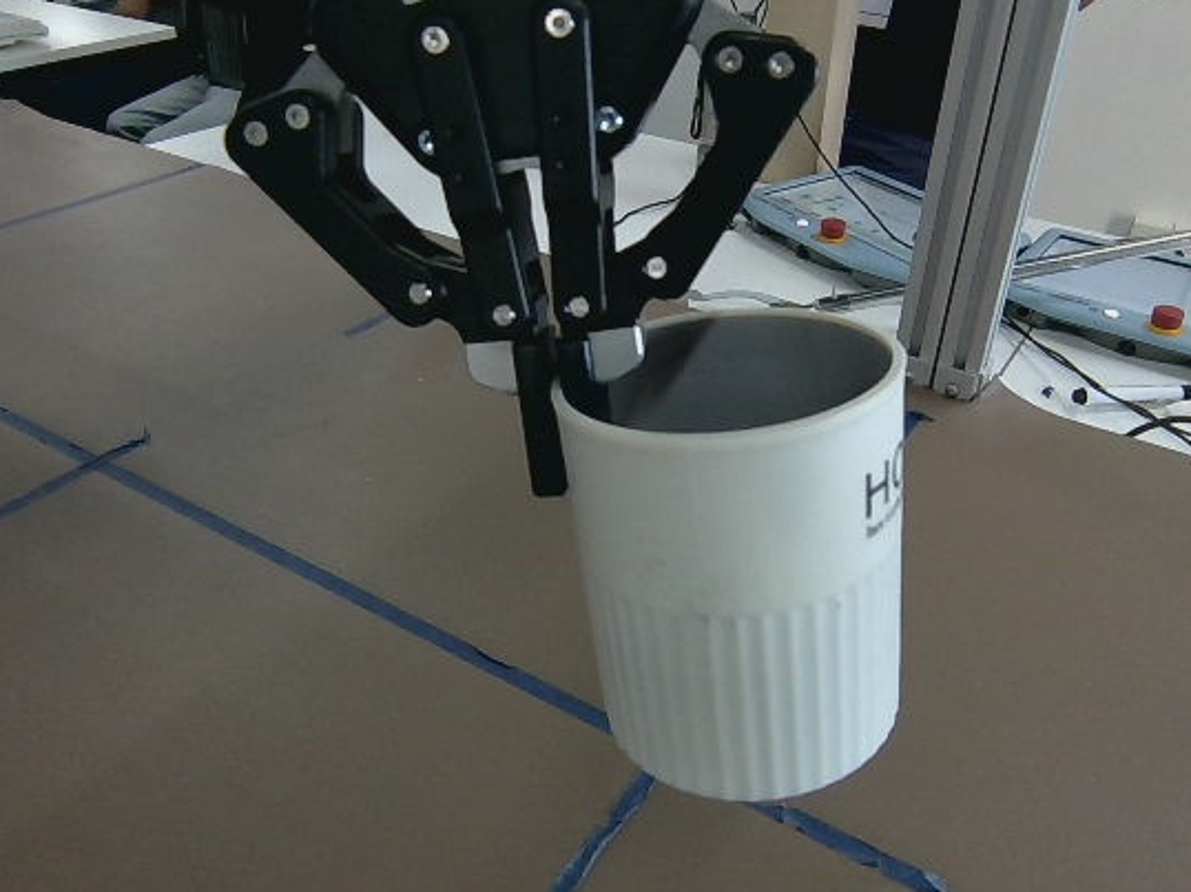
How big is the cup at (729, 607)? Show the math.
Actual size ≈ 13.0 cm
Edge pixels: (729, 313), (729, 797)
Size in pixels = 797 − 313 = 484 px
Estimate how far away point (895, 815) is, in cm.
42.7
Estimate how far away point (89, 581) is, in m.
0.527
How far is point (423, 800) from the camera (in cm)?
42.3
